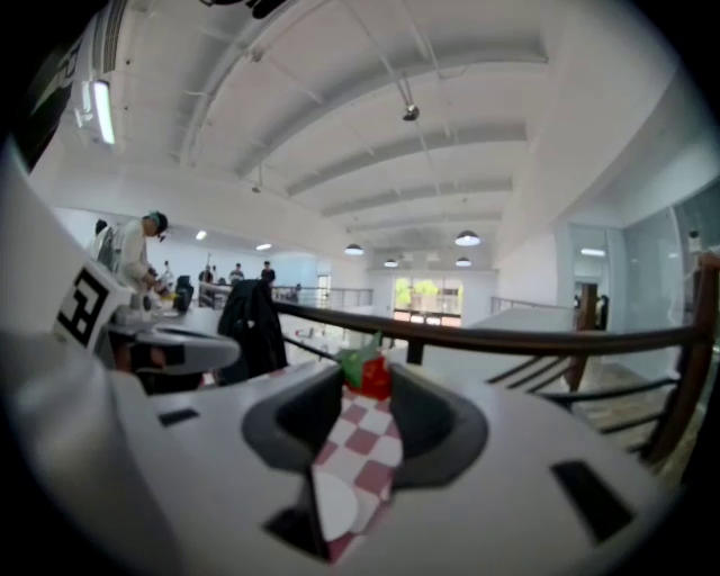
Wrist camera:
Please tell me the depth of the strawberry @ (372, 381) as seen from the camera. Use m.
0.091m
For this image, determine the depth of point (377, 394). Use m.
0.090m
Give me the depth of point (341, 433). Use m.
0.361m
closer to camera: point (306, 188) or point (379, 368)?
Point (379, 368)
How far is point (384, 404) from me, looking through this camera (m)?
0.496m
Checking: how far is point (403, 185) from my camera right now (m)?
3.696m
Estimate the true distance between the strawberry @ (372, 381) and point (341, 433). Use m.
0.441m
